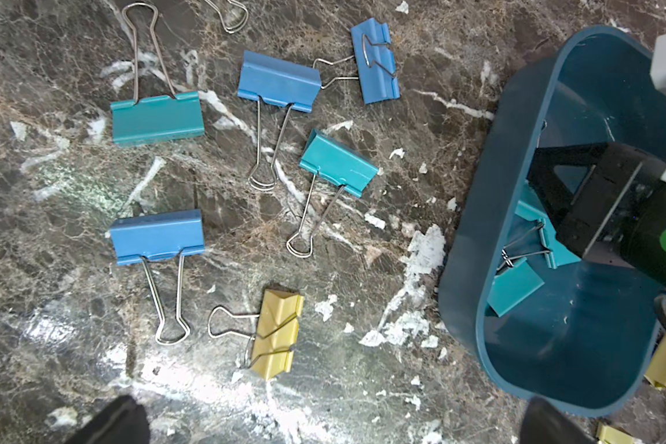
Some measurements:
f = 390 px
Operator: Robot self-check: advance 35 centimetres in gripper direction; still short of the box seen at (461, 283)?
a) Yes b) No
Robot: b
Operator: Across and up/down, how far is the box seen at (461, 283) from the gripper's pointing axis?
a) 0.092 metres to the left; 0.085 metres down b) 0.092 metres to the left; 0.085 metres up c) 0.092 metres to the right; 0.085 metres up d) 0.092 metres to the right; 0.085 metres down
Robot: d
